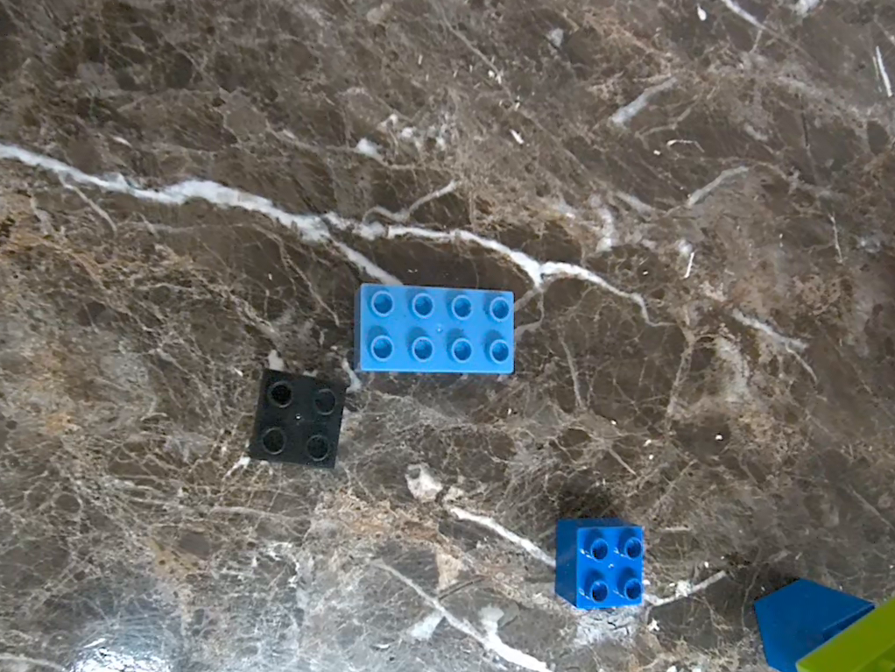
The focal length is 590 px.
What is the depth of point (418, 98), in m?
0.256
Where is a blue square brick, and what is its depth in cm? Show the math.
Pixel: (806, 613)
Edge pixels: (765, 653), (831, 589)
Apparent size = √((831 − 765)² + (653 − 589)²) = 92 px
Actual size ≈ 4.2 cm
Distance = focal length × actual size ÷ apparent size = 590 × 4.2 ÷ 92 = 26.9 cm
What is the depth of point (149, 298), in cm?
22.6
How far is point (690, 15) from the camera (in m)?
0.293
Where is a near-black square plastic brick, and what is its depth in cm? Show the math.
Pixel: (298, 413)
Edge pixels: (256, 413), (340, 428)
Apparent size = √((340 − 256)² + (428 − 413)²) = 85 px
Actual size ≈ 3.1 cm
Distance = focal length × actual size ÷ apparent size = 590 × 3.1 ÷ 85 = 21.5 cm
